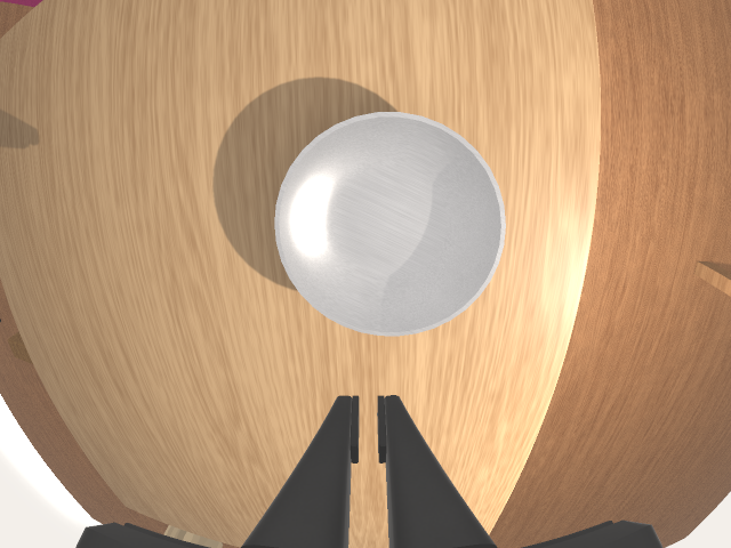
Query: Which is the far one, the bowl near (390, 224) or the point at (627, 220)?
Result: the point at (627, 220)
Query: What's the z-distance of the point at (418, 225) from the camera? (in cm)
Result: around 22.5cm
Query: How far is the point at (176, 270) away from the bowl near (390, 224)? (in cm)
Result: around 18.4cm
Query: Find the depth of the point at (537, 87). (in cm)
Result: around 18.6cm
